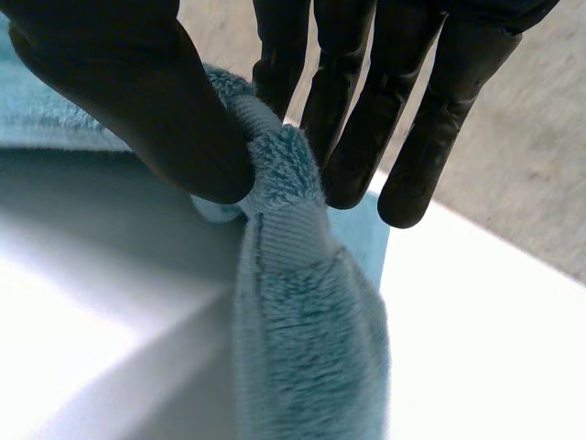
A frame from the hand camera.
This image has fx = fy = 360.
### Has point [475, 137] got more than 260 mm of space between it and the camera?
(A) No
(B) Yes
(B)

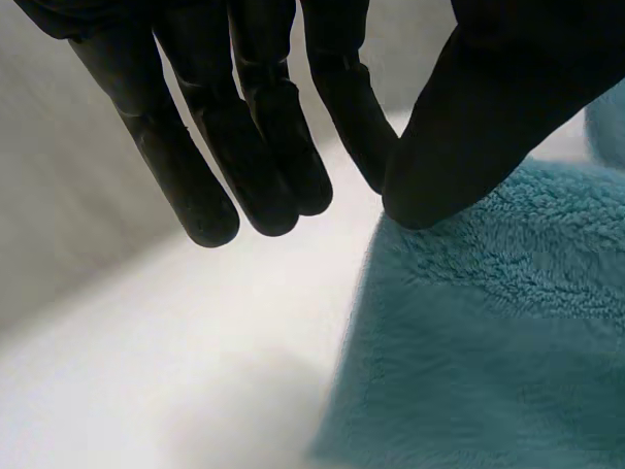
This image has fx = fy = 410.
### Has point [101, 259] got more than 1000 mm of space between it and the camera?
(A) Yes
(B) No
(B)

